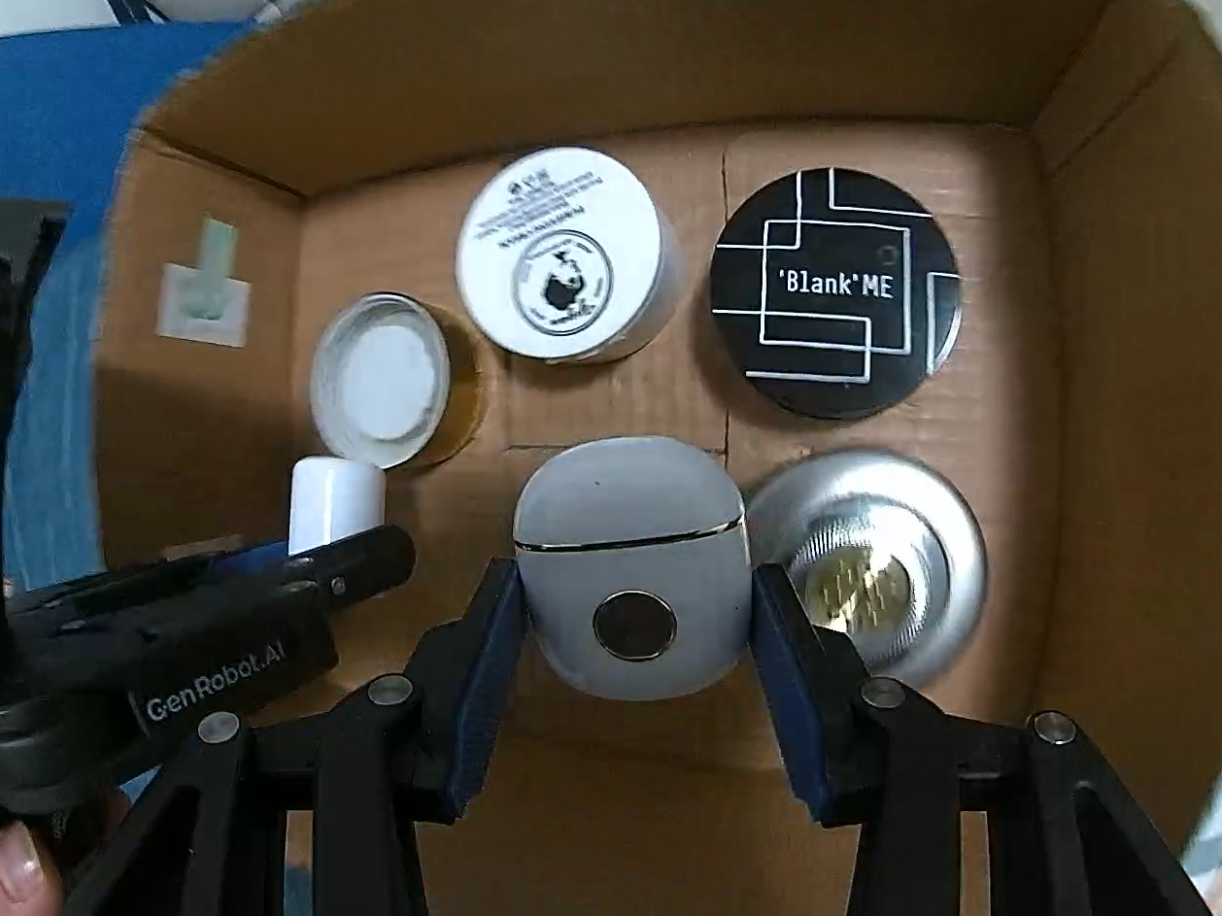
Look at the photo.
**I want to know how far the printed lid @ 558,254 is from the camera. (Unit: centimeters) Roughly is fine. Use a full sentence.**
The camera sees the printed lid @ 558,254 at a depth of 17 cm.

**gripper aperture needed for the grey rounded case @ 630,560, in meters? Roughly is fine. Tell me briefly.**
Width-wise, the grey rounded case @ 630,560 comes in at 0.04 m.

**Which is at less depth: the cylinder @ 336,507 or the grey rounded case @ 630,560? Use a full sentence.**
In this photo, of the cylinder @ 336,507 and the grey rounded case @ 630,560, the one closer to the camera is the grey rounded case.

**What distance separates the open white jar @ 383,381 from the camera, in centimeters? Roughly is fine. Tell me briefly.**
The open white jar @ 383,381 sits 20 cm from the camera.

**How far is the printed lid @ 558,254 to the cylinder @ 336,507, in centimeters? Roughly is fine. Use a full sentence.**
A straight line from the printed lid @ 558,254 to the cylinder @ 336,507 would be 10 cm long.

